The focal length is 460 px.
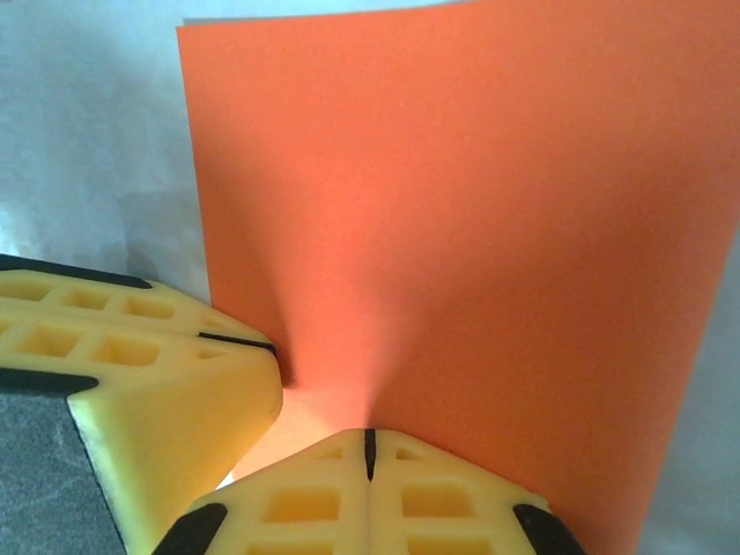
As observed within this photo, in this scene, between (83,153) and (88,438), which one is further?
(83,153)

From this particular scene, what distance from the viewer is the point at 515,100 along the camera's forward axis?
61mm

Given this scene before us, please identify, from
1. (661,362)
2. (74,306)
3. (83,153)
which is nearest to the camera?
(661,362)

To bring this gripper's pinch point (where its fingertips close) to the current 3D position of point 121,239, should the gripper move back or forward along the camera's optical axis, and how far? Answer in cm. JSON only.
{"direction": "forward", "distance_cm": 2.5}

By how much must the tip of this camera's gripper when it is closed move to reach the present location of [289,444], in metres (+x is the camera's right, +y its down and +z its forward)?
(-0.020, 0.004, 0.016)

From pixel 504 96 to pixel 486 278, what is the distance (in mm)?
26

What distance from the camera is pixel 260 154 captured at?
8.6 centimetres

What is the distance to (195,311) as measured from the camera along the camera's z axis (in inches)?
4.03

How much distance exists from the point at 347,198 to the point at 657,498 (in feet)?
0.223

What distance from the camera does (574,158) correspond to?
60 millimetres

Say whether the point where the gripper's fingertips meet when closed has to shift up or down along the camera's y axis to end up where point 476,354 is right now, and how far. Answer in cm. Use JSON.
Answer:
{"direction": "up", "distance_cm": 2.3}

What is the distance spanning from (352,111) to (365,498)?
0.059m

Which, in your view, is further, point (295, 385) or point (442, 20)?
point (295, 385)

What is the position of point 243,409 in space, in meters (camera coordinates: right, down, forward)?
(-0.025, 0.025, 0.089)

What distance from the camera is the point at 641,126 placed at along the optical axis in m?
0.055

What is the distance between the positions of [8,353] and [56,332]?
1.1 cm

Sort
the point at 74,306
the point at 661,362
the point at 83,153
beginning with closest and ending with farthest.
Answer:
the point at 661,362
the point at 74,306
the point at 83,153

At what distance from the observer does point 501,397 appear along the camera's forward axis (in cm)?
7.6

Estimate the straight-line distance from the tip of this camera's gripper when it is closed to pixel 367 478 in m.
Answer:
0.023

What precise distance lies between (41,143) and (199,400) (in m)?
0.095

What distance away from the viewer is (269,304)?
0.320ft

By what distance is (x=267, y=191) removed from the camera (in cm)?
8.8

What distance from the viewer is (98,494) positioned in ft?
0.230

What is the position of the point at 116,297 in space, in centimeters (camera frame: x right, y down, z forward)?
(-5.5, 0.3, 9.7)

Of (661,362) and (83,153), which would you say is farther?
(83,153)

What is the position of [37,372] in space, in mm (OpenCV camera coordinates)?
(-50, 13, 67)
